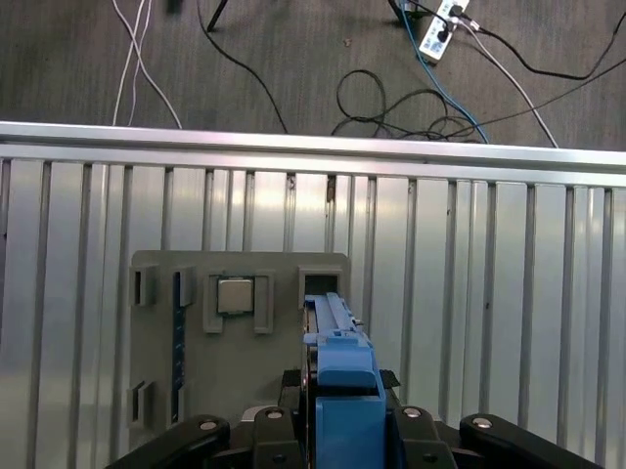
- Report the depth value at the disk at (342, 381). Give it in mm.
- 122 millimetres.
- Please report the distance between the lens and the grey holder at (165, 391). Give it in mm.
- 365 millimetres.
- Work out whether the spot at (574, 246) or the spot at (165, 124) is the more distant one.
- The spot at (165, 124).
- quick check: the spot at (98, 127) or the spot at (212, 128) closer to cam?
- The spot at (98, 127).
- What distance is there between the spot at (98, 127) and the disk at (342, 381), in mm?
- 372 millimetres.
